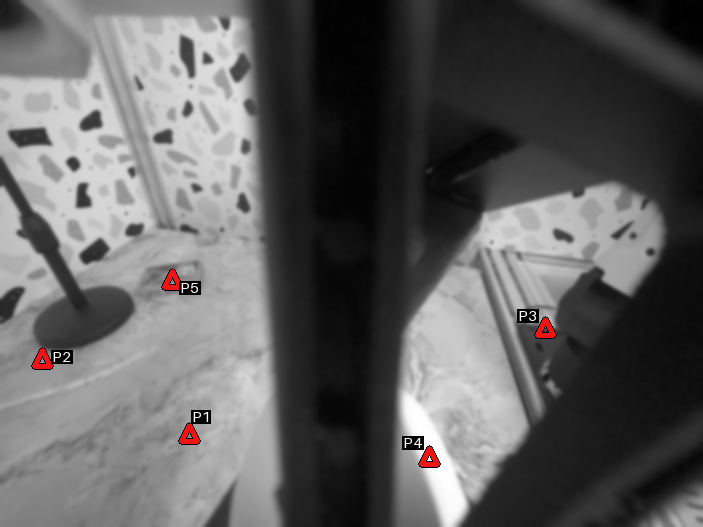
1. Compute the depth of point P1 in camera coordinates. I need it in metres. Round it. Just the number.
0.30
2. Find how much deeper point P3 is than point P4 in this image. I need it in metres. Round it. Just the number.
0.37
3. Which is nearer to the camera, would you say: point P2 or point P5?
point P2
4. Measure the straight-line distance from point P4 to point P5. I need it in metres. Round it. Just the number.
0.51
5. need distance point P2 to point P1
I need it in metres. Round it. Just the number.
0.24
